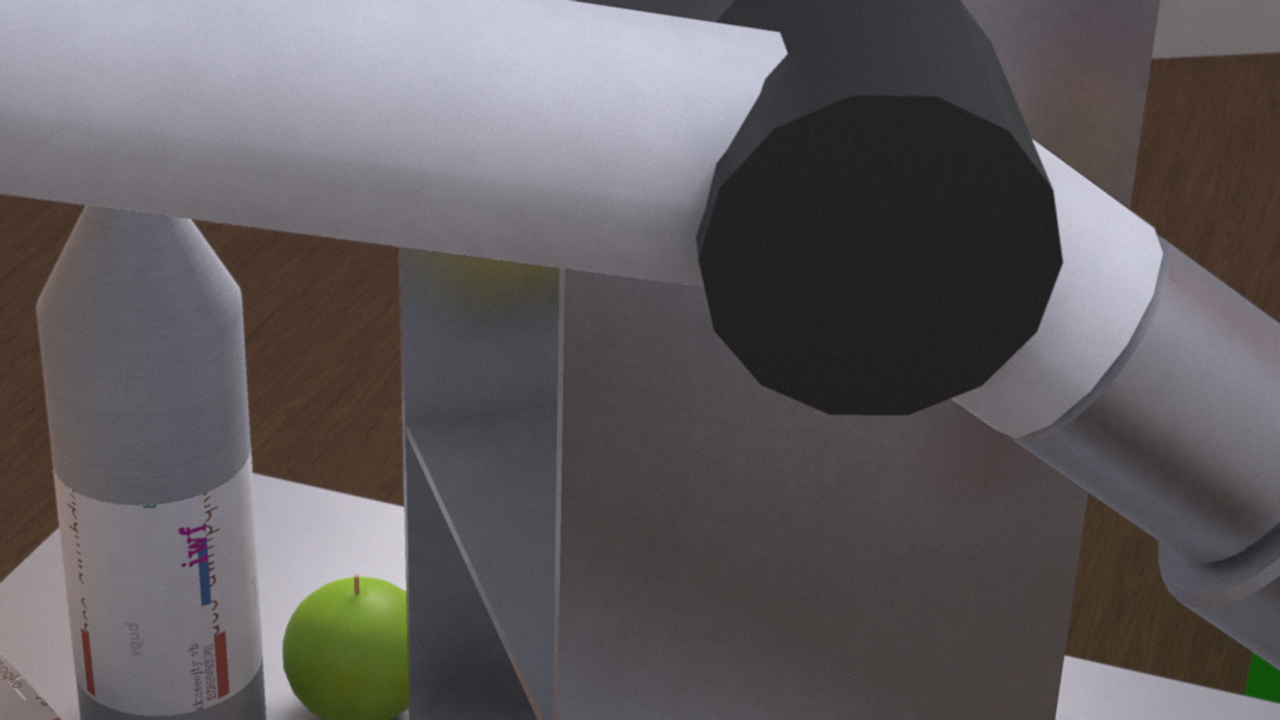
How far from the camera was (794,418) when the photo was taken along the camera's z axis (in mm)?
756

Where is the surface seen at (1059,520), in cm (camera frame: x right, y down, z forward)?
(14.5, 5.5, 81.3)

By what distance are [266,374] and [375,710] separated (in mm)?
1906

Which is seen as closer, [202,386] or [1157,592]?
[202,386]

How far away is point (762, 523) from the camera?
0.773 m

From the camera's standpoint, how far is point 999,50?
28.13 inches

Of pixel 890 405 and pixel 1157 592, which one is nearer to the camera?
pixel 890 405

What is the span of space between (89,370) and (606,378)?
1.152 feet

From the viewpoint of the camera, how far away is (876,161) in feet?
1.752

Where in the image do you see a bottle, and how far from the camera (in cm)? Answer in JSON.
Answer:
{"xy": [153, 471], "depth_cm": 102.1}

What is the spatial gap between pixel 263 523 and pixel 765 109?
0.807 metres

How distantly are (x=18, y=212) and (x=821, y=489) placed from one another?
2.776m

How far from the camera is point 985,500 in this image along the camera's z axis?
2.619 ft

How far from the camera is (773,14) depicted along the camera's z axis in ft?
1.921

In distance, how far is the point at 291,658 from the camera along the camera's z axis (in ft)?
3.676

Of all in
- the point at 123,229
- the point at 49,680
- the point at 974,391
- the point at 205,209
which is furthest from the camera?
the point at 49,680

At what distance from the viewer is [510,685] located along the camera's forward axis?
1059 millimetres

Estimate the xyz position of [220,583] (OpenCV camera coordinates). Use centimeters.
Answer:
(-19.0, 10.1, 106.6)
